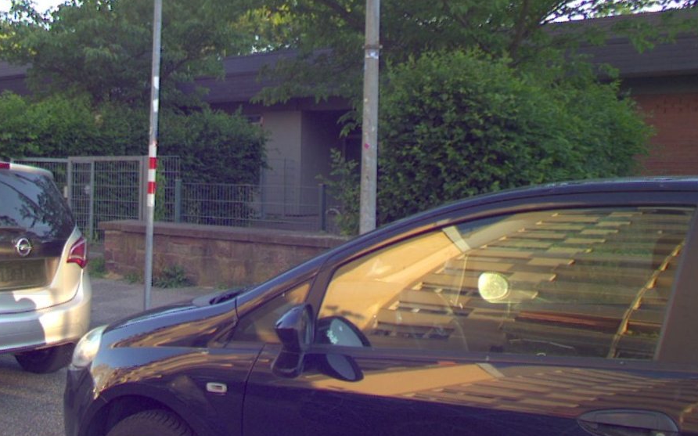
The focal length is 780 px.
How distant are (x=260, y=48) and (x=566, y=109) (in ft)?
29.0

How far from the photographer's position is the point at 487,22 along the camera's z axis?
10.1 m

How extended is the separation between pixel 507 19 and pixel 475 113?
294 centimetres

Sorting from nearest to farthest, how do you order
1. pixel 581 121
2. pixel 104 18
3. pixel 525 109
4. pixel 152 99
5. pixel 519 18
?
pixel 525 109 < pixel 581 121 < pixel 519 18 < pixel 104 18 < pixel 152 99

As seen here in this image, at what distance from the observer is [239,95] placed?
20229mm

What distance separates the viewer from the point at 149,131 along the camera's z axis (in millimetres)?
14320

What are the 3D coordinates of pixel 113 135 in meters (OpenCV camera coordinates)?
(-4.12, -1.38, 13.29)

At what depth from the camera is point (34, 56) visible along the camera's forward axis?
49.8 ft

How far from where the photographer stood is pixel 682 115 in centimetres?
1651

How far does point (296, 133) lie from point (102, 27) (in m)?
7.24

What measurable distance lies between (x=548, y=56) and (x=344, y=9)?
2942mm

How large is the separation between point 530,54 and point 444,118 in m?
4.03

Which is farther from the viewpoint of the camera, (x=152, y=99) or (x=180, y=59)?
(x=152, y=99)

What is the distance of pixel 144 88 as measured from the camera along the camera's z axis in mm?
16450

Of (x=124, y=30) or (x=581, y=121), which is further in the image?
(x=124, y=30)

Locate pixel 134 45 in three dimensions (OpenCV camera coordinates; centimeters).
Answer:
(-450, -353, 1580)

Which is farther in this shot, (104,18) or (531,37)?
(104,18)

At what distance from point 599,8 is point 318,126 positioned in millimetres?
10938

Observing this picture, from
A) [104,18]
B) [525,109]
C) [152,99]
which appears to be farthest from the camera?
[152,99]

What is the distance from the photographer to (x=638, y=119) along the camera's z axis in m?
12.2

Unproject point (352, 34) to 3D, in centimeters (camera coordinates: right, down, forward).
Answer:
(5, -283, 1256)

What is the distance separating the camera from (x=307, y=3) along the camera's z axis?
1356cm

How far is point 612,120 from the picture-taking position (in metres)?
10.8
